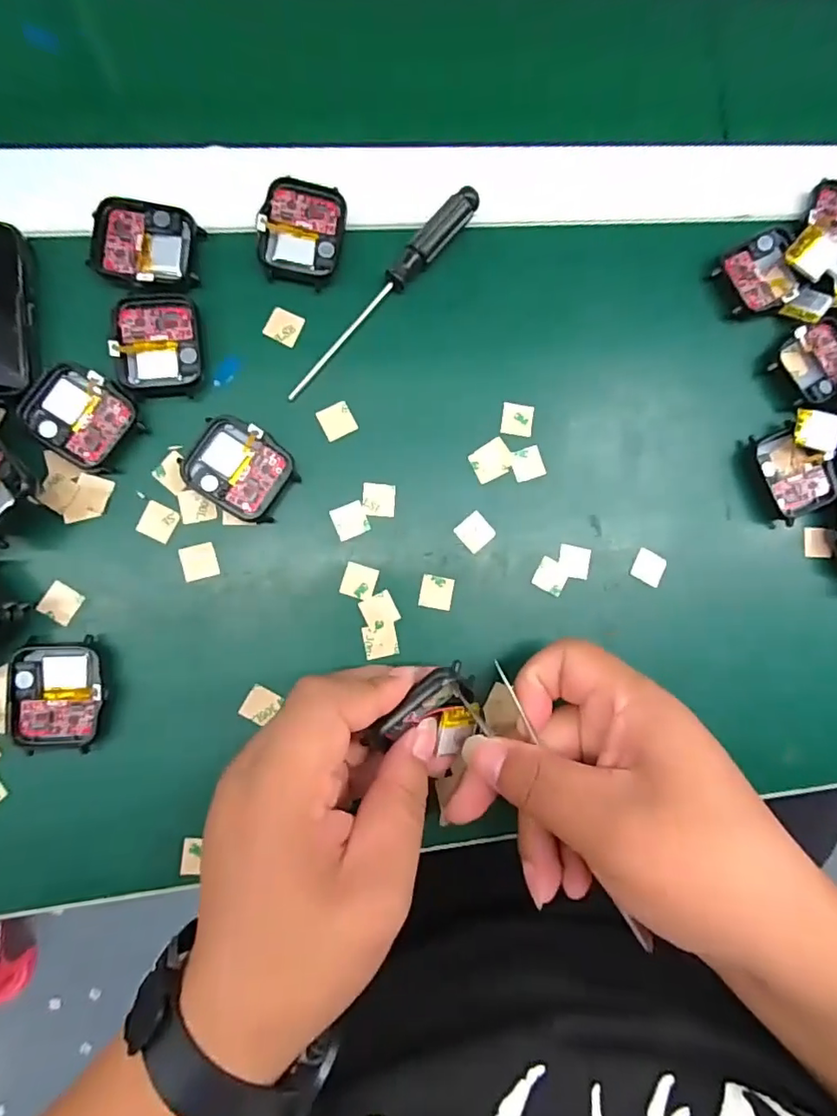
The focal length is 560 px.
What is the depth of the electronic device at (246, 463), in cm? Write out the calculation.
Edge pixels: (197, 440), (279, 498)
Physical size ~ 4.5 cm
Apparent size = sqrt((279 - 197)**2 + (498 - 440)**2) = 100 px
Depth = focal length * physical size / apparent size = 560 * 4.5 / 100 = 25.2 cm
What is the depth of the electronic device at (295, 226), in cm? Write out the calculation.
Edge pixels: (311, 183), (287, 281)
Physical size ~ 4.8 cm
Apparent size = sqrt((311 - 287)**2 + (281 - 183)**2) = 101 px
Depth = focal length * physical size / apparent size = 560 * 4.8 / 101 = 26.6 cm
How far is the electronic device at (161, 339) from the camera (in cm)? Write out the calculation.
Edge pixels: (155, 294), (155, 396)
Physical size ~ 4.5 cm
Apparent size = 396 - 294 = 102 px
Depth = focal length * physical size / apparent size = 560 * 4.5 / 102 = 24.7 cm
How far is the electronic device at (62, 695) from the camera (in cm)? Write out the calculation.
Edge pixels: (87, 637), (86, 752)
Physical size ~ 4.9 cm
Apparent size = sqrt((87 - 86)**2 + (752 - 637)**2) = 115 px
Depth = focal length * physical size / apparent size = 560 * 4.9 / 115 = 23.9 cm
